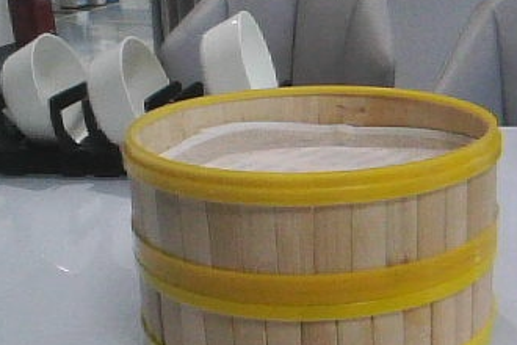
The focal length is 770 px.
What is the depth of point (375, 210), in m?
0.368
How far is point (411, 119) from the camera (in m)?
0.538
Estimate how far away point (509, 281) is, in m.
0.554
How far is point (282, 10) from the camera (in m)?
1.579
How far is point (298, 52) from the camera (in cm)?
157.6
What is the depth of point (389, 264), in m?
0.381
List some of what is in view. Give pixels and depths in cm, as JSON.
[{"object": "white paper liner", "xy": [263, 145], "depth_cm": 54.1}]
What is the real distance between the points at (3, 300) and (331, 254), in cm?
28.7
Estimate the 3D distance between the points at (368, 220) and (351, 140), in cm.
19.8
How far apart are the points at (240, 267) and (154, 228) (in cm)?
5.8
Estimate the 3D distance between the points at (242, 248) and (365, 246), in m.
0.060
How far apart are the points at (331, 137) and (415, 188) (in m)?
0.198
